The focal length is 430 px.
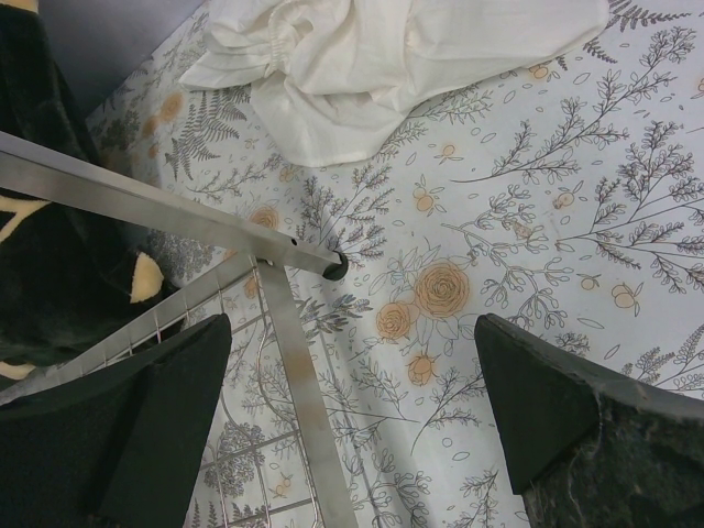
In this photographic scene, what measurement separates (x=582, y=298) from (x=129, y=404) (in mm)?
244

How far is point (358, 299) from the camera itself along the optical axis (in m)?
0.33

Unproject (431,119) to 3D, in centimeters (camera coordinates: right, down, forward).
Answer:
(5.8, -11.4, 32.7)

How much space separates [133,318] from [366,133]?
268mm

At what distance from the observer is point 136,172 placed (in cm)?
52.4

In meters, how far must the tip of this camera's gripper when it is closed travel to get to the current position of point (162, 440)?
0.07

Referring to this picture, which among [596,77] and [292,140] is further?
[292,140]

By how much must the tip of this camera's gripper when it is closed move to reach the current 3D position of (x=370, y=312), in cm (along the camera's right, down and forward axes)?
(1.1, 1.4, 17.1)

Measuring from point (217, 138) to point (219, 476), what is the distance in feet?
1.08

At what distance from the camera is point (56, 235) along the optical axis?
0.38 metres

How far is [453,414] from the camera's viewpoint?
0.900ft

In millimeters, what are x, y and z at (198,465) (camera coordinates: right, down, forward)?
(-45, 56, 121)

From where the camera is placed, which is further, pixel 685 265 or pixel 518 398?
pixel 685 265

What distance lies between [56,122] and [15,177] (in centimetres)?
30.3

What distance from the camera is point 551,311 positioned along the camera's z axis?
0.26 meters

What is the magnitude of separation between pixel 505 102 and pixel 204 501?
1.306 ft

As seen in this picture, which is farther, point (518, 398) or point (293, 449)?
point (293, 449)

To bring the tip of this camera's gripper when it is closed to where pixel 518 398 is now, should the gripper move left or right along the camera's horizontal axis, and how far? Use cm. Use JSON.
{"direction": "right", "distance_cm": 4.3}

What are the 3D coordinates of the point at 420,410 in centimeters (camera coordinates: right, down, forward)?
(4.3, 9.4, 28.6)

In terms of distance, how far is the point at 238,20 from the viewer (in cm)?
36.4

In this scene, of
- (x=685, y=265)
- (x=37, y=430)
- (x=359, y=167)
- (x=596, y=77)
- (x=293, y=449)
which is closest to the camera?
(x=37, y=430)

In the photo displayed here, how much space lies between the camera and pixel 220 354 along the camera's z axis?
0.14 m

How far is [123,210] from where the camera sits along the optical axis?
0.643 feet

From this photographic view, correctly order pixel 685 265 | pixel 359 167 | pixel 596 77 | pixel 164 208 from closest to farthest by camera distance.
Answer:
pixel 164 208 → pixel 685 265 → pixel 596 77 → pixel 359 167

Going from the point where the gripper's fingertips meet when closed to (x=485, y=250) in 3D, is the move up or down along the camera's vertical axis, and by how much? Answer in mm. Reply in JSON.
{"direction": "up", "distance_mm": 31}

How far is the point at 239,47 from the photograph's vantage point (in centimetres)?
38.9

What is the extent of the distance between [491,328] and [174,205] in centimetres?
15.8
